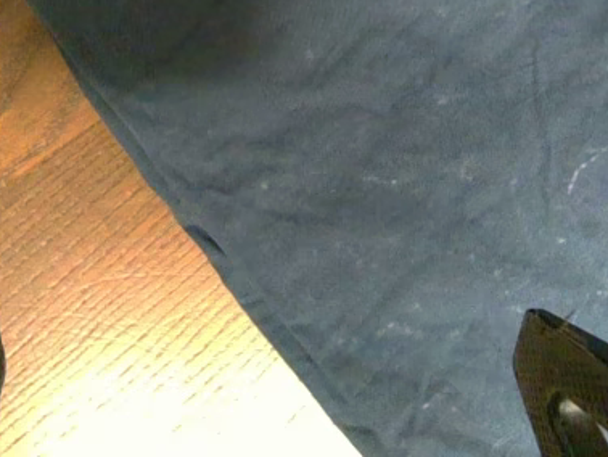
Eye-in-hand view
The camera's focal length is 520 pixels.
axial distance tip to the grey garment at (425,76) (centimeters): 13.4
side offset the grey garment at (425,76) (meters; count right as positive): +0.068
